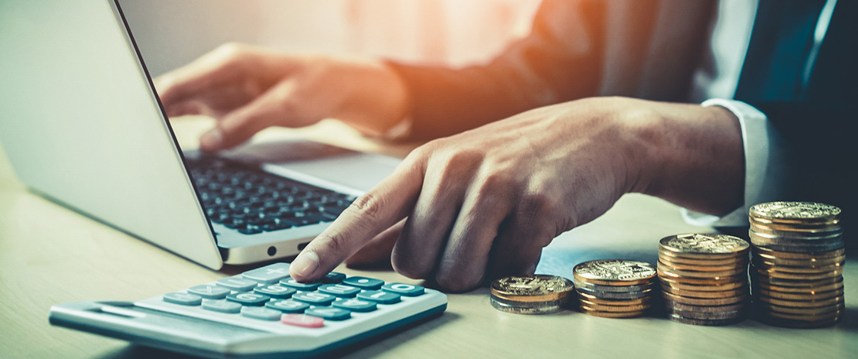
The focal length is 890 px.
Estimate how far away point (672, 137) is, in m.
0.508
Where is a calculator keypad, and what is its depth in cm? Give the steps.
Position in the image: (295, 296)
Opposite edges: (161, 296), (421, 294)
Size in pixels = √((421 − 161)² + (296 − 294)²) = 260 px
Actual size ≈ 11.2 cm
Distance from the camera = focal length × actual size ÷ size in pixels = 890 × 11.2 ÷ 260 = 38.3 cm
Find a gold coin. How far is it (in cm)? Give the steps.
Position in the image: (795, 212)
Opposite edges: (749, 210), (839, 213)
Size in pixels = √((839 − 749)² + (213 − 210)²) = 90 px
Actual size ≈ 3.9 cm
Distance from the camera = focal length × actual size ÷ size in pixels = 890 × 3.9 ÷ 90 = 38.6 cm
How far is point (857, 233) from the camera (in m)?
0.515
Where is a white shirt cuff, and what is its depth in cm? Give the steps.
Position in the image: (754, 164)
Opposite edges: (734, 226), (761, 112)
Size in pixels = √((761 − 734)² + (226 − 112)²) = 117 px
Actual size ≈ 6.8 cm
Distance from the camera = focal length × actual size ÷ size in pixels = 890 × 6.8 ÷ 117 = 51.7 cm
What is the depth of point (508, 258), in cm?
43.6
